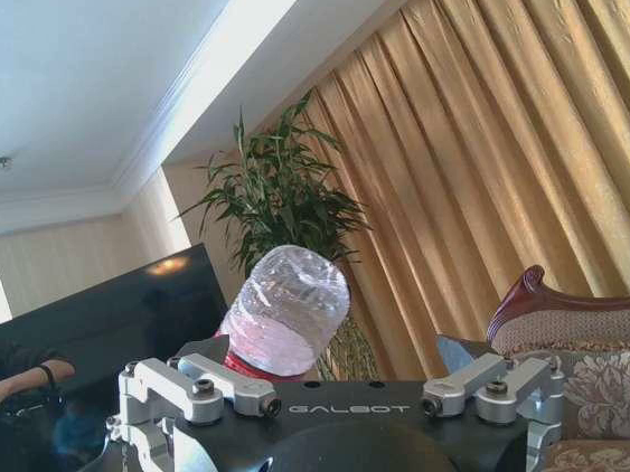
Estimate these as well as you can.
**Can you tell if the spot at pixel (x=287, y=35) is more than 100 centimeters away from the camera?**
Yes

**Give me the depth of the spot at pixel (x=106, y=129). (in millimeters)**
2661 millimeters

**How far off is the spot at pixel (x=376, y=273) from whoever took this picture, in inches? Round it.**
111 inches

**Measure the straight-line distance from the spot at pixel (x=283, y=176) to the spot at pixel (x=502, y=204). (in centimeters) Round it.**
113 centimeters

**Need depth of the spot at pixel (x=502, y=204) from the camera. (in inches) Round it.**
87 inches

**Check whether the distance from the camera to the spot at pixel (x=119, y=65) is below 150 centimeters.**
No

